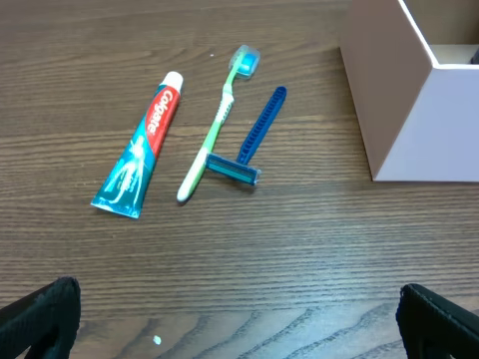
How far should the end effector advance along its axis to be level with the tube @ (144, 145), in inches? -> Roughly 7 in.
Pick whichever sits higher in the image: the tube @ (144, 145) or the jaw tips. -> The tube @ (144, 145).
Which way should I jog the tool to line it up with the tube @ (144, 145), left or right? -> Left.
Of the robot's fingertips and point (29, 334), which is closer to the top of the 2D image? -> The robot's fingertips.
